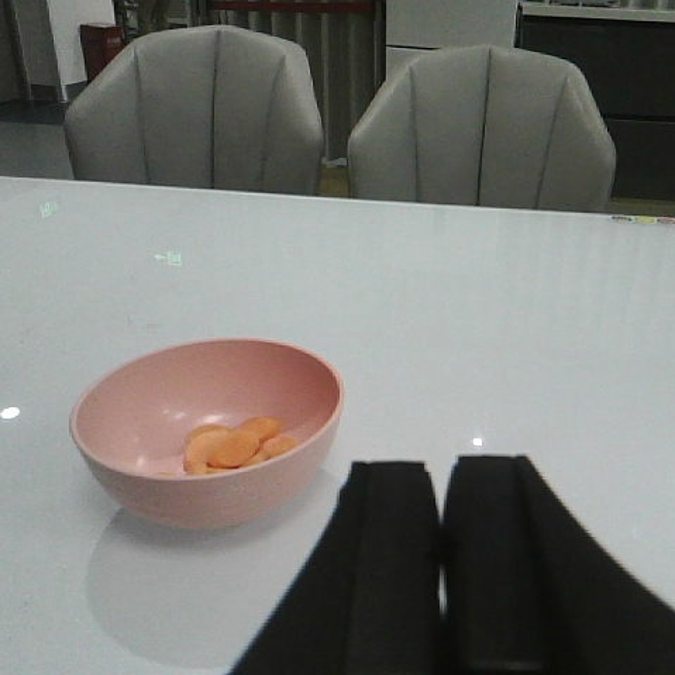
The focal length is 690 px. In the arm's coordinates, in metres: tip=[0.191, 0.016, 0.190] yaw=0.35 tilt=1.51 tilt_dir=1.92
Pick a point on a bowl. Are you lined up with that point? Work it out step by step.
Bowl: pixel (133, 420)
Where the gripper would land if lowered straight down: (442, 510)
Error right in the image: about -0.159 m
Error up in the image: about 0.220 m
Image right, in the arm's axes = (cos(yaw), sin(yaw)) = (cos(0.35), sin(0.35)) = (0.939, 0.343)
Image up, in the arm's axes = (-sin(yaw), cos(yaw)) = (-0.343, 0.939)
Move = error right * image right + error up * image up = -0.159 * (0.939, 0.343) + 0.220 * (-0.343, 0.939) = (-0.225, 0.152) m
New position = tip + move = (0.191, 0.016) + (-0.225, 0.152) = (-0.034, 0.168) m
Distance to move = sqrt((-0.225)^2 + 0.152^2) = 0.272 m
Lined up (within 0.02 m)? 0.272 >= 0.02, so no
